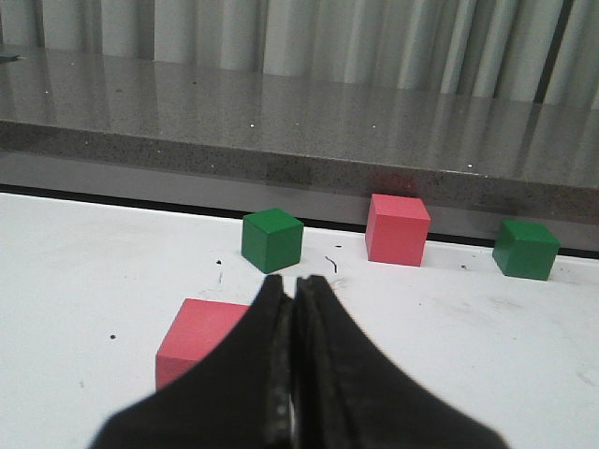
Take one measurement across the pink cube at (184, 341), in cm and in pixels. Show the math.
True span ≈ 6.4 cm
Endpoints: (155, 377), (219, 301)
Span in pixels = √((219 - 155)² + (377 - 301)²) = 99 px
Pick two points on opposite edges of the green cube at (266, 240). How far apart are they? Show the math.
True span ≈ 6.6 cm
Endpoints: (241, 239), (302, 242)
Span in pixels = √((302 - 241)² + (242 - 239)²) = 61 px
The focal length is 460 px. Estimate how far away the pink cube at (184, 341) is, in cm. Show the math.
Distance from the camera = focal length × true span / span in pixels = 460 × 6.4 / 99 = 29.7 cm
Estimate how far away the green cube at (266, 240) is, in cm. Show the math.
Distance from the camera = focal length × true span / span in pixels = 460 × 6.6 / 61 = 49.8 cm
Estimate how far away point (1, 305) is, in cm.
39.9
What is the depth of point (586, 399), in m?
0.362
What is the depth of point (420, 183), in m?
0.562
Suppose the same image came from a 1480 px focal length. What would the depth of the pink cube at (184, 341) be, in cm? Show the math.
Distance from the camera = focal length × true span / span in pixels = 1480 × 6.4 / 99 = 95.7 cm
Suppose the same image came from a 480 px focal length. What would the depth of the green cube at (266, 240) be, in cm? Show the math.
Distance from the camera = focal length × true span / span in pixels = 480 × 6.6 / 61 = 51.9 cm
